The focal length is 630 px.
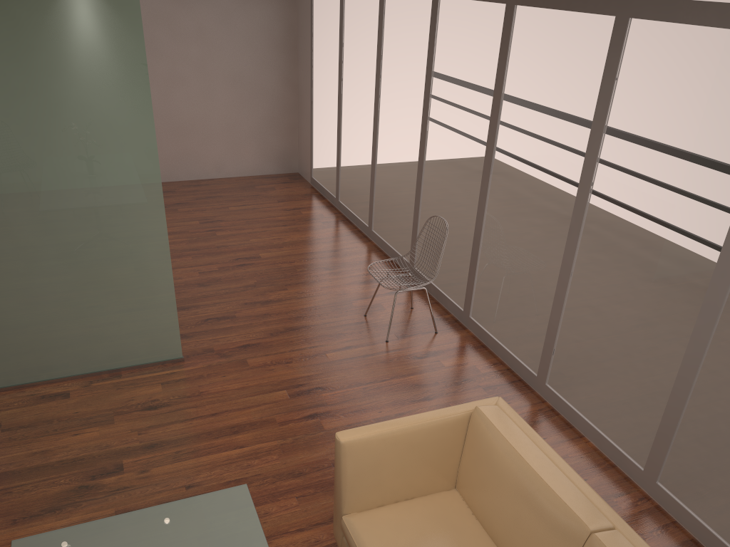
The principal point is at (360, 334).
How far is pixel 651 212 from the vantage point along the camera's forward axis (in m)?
3.28

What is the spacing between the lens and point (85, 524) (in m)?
2.55

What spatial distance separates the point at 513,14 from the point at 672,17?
4.27 feet

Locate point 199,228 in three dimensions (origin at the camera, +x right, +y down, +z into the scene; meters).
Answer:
(-1.77, -1.16, 6.93)

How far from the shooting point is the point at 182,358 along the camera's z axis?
15.2 ft

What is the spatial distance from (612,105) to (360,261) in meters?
3.27

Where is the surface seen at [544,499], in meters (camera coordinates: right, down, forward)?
(0.72, 0.65, 2.46)

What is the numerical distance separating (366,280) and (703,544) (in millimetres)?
3570

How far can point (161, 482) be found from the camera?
11.7ft

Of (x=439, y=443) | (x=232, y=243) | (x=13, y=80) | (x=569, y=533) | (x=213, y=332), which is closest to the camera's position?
(x=569, y=533)

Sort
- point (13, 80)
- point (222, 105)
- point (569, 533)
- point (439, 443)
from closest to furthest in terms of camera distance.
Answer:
point (569, 533) < point (439, 443) < point (13, 80) < point (222, 105)

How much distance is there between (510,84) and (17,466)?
3880 mm

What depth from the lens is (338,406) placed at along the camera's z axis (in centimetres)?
424

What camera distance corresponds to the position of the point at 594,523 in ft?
7.57

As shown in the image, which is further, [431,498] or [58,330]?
[58,330]

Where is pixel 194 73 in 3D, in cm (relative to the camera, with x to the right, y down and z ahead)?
(-206, -325, 784)

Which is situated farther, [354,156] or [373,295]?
[354,156]

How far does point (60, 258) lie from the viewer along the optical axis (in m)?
3.96

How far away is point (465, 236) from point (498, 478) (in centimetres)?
274

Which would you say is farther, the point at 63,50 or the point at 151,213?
the point at 151,213

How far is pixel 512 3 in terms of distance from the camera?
13.2 ft

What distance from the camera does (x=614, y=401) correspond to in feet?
12.3

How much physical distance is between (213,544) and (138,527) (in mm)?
326
